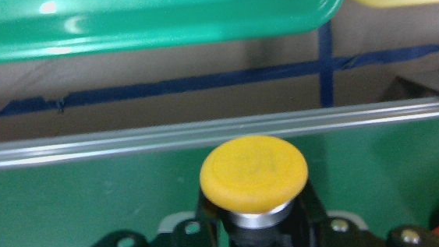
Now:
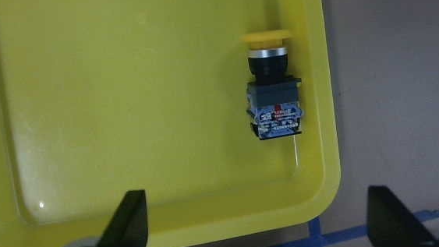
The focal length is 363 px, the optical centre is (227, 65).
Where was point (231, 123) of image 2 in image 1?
out of view
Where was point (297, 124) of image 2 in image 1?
out of view
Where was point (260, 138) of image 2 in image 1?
out of view
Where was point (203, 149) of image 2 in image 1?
out of view
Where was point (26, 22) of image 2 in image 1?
out of view
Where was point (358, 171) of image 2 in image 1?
out of view
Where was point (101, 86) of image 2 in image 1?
out of view
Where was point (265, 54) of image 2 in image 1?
out of view
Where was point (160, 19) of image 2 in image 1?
out of view
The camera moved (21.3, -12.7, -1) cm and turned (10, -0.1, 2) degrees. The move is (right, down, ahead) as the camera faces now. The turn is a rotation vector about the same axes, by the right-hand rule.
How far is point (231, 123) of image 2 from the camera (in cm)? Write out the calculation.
Same point in image 1: out of view, so can't triangulate
Estimated depth ≈ 28.5 cm
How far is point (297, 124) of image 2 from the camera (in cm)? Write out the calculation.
Same point in image 1: out of view, so can't triangulate
Estimated depth ≈ 26.5 cm
